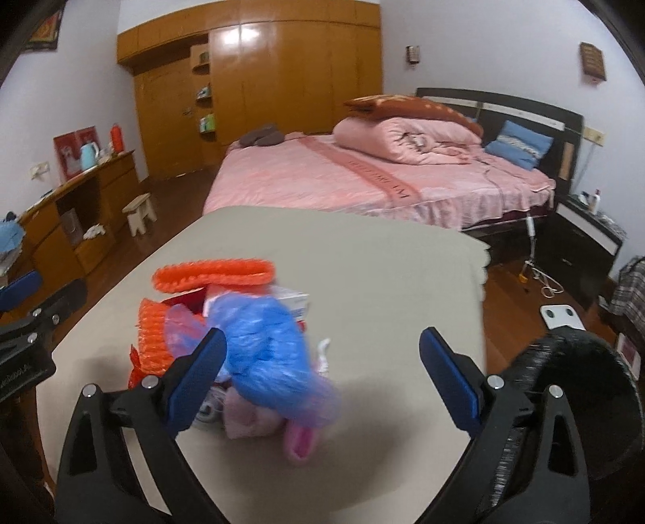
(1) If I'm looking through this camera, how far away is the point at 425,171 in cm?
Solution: 95.7 cm.
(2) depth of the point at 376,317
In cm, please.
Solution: 27.3 cm.
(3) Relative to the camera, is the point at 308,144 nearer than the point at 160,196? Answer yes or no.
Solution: Yes.
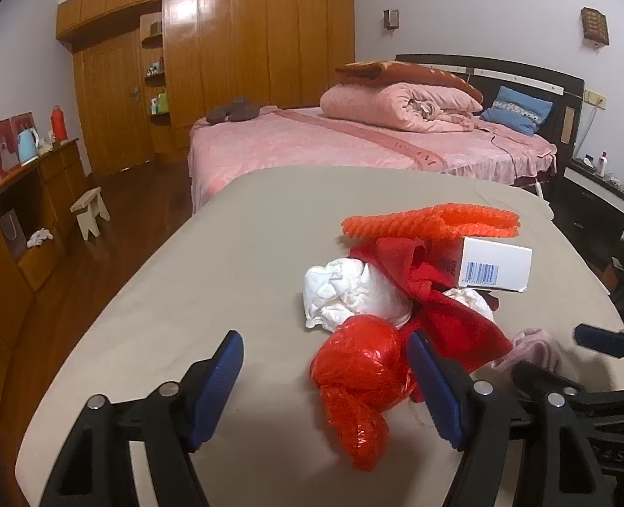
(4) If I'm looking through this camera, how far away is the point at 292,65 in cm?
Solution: 265.8 cm.
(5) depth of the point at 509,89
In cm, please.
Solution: 128.4 cm.
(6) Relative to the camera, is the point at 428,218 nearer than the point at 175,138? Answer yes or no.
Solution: Yes.
